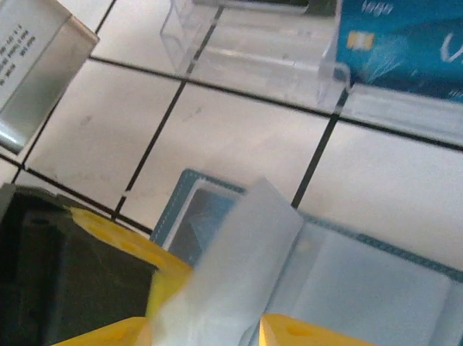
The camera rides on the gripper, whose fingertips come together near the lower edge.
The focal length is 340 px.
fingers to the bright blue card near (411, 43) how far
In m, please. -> The separation between the fingertips and the bright blue card near (411, 43) measures 0.151 m.
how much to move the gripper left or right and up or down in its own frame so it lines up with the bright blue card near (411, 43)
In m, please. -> The in-plane displacement from the gripper axis to the bright blue card near (411, 43) amounts to 0.092 m right and 0.072 m up.
